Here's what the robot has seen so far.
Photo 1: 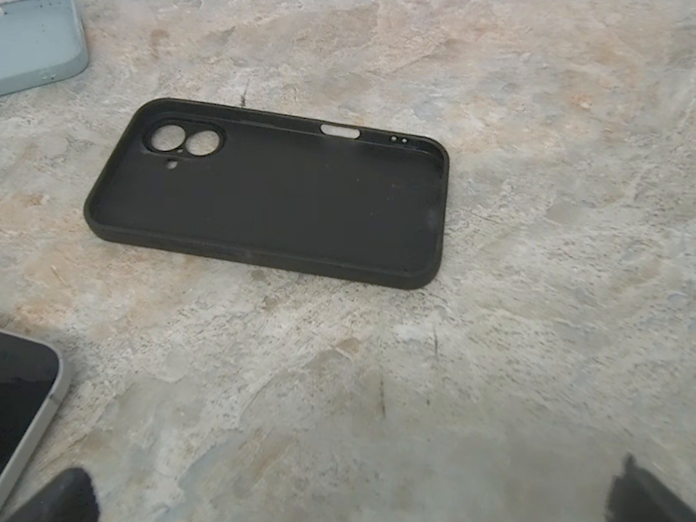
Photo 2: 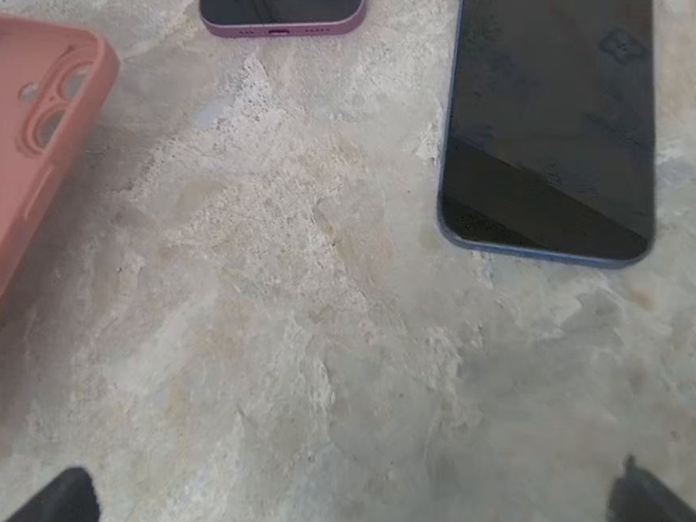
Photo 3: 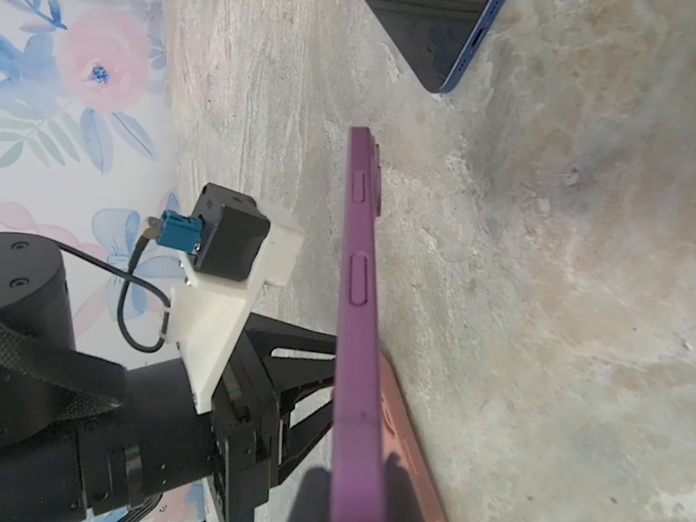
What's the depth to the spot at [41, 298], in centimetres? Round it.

21

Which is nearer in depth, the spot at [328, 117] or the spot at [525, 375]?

spot at [525, 375]

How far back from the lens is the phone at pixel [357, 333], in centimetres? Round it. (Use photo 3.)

10

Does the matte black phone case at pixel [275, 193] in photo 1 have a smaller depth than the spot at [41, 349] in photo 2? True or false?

False

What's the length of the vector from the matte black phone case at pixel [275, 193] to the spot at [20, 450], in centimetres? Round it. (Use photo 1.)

12

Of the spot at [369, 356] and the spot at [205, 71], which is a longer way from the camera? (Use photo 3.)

spot at [205, 71]

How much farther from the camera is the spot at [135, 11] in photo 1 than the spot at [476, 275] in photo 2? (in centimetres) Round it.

14

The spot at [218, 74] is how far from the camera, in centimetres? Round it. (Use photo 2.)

22

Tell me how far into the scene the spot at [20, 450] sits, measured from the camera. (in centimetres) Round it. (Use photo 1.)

18

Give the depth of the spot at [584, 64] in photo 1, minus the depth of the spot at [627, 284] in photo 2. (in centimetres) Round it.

11

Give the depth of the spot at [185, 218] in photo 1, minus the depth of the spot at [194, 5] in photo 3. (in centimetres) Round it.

-37

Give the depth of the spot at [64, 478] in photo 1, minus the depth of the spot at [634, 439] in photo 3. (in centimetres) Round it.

-10

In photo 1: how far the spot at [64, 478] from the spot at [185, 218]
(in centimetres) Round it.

15

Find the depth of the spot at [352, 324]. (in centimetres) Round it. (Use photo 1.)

21

